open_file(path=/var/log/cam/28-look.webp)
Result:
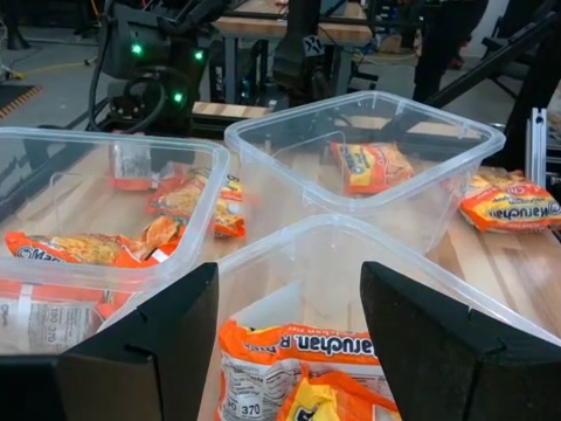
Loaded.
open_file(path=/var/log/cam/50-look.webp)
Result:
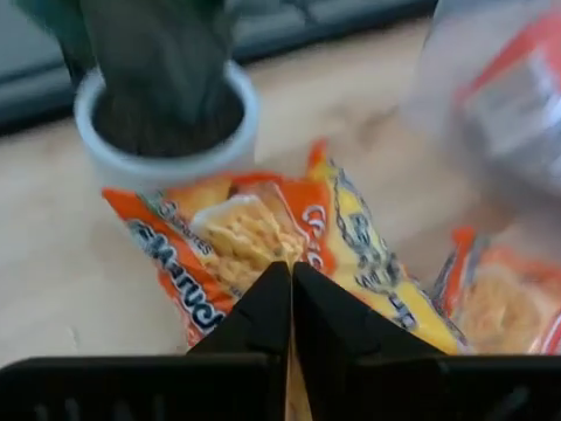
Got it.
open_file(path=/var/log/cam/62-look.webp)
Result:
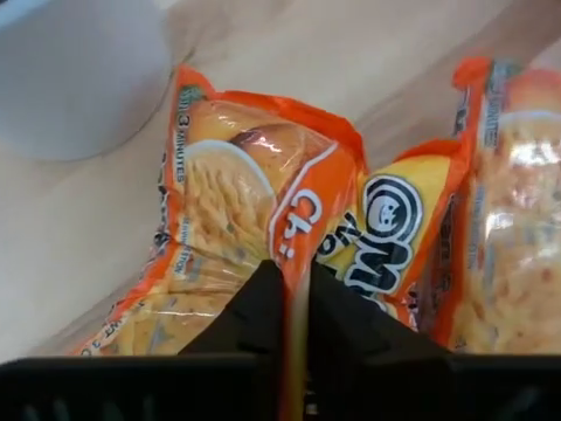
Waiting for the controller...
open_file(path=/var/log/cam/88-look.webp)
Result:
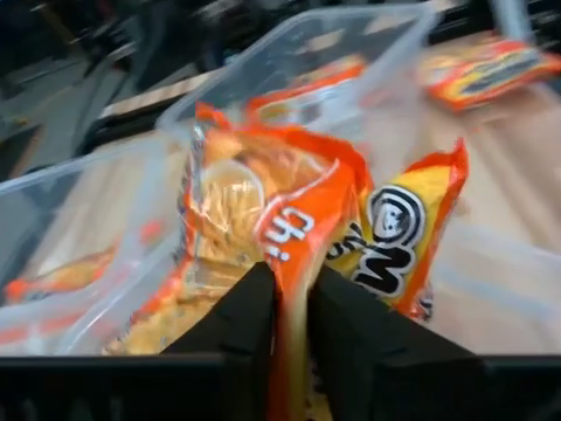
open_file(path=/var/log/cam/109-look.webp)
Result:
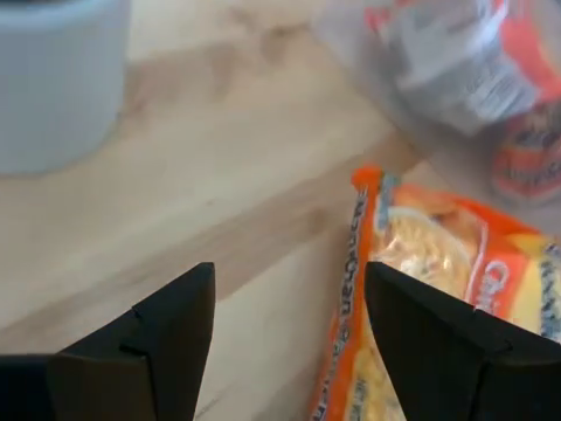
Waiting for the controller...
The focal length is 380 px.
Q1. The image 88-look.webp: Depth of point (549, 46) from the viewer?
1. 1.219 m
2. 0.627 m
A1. 2. 0.627 m

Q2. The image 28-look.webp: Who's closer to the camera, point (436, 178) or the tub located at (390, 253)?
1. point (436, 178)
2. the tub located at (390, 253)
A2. 2. the tub located at (390, 253)

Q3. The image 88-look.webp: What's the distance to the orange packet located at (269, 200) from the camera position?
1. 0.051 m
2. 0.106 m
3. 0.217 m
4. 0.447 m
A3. 2. 0.106 m

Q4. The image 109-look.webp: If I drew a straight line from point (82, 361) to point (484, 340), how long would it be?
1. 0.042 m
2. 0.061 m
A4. 2. 0.061 m

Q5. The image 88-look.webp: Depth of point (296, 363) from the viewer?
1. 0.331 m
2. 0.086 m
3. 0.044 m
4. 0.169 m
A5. 2. 0.086 m

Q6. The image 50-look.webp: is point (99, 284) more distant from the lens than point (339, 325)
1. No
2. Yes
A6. 2. Yes

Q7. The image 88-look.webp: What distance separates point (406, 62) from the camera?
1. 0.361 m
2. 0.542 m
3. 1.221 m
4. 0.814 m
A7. 1. 0.361 m

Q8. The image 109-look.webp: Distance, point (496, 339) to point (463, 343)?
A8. 0.005 m

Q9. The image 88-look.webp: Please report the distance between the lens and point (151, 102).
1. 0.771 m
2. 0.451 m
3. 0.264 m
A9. 1. 0.771 m

